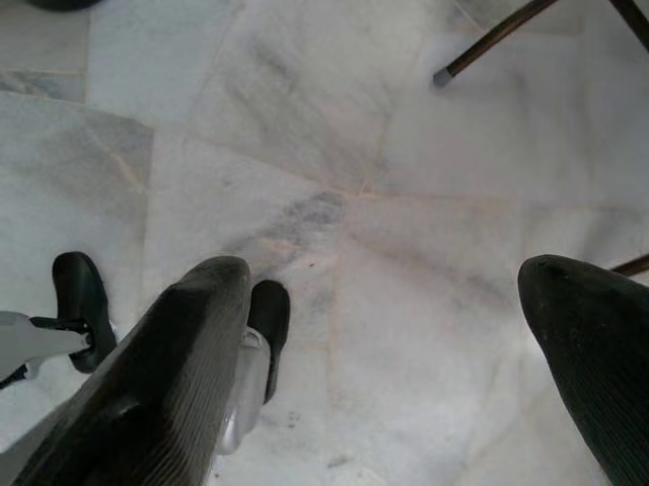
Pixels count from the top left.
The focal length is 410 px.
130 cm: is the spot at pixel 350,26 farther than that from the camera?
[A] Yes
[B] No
B
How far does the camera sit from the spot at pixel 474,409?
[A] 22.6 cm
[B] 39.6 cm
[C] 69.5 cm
C
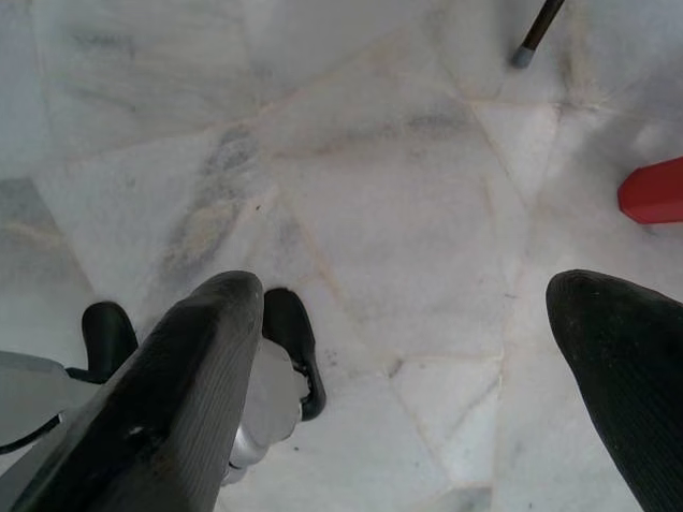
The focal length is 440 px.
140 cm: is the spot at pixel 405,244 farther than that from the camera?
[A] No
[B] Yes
A
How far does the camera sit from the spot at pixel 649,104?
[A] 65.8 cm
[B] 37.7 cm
A
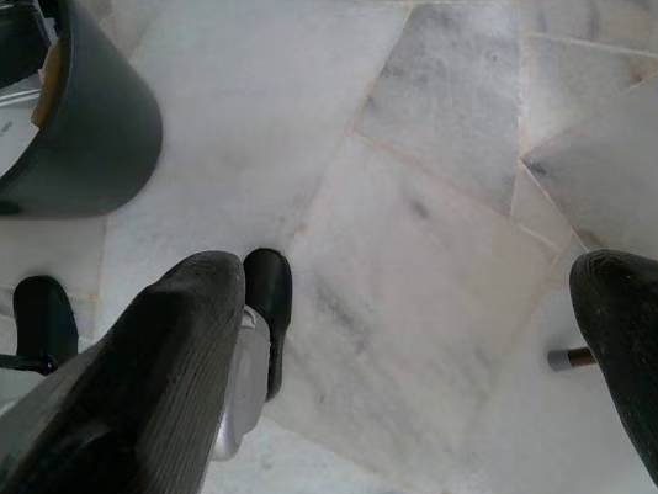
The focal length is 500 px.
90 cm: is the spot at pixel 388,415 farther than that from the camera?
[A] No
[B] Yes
A
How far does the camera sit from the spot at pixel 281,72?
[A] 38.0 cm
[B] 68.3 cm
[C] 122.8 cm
B
